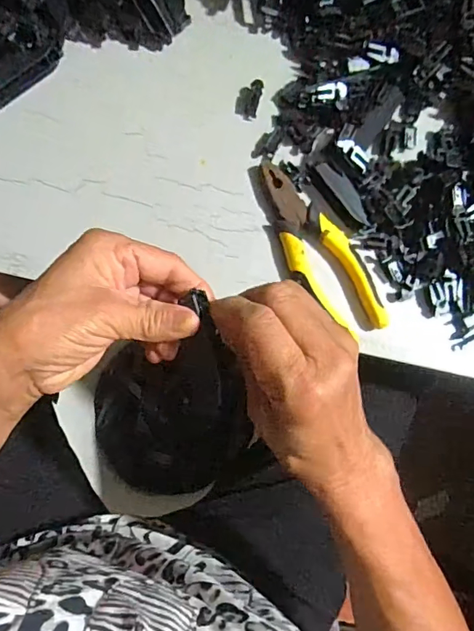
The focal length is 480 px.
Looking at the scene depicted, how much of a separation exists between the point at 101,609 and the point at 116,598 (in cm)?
1.2

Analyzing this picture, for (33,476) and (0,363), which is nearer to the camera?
(0,363)

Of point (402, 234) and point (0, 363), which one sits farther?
point (402, 234)

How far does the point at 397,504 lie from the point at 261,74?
0.348 m

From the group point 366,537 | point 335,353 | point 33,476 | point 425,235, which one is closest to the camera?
point 335,353

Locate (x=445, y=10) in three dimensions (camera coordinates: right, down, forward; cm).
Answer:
(16.8, -24.7, 38.8)

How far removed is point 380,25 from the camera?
392 millimetres

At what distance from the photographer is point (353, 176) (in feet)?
1.265

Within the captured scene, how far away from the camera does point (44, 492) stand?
468mm

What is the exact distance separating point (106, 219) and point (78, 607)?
26.6 centimetres

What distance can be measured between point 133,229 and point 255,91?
15.3 centimetres

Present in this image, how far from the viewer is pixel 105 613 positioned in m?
0.205

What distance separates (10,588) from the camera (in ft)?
0.664

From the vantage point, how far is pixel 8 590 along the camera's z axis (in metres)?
0.200

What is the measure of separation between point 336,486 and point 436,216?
0.231 metres

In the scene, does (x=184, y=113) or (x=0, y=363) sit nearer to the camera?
(x=0, y=363)

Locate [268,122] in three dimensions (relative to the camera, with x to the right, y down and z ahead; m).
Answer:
(0.026, -0.161, 0.400)

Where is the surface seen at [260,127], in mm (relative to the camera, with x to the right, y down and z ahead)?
(19, -156, 400)

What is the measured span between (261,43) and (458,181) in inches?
7.99

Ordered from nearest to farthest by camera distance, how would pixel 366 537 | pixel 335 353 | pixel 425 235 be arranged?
1. pixel 335 353
2. pixel 366 537
3. pixel 425 235

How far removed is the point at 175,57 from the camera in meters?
0.407

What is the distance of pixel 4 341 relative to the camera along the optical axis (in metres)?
0.229

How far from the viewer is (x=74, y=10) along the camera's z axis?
1.216 feet
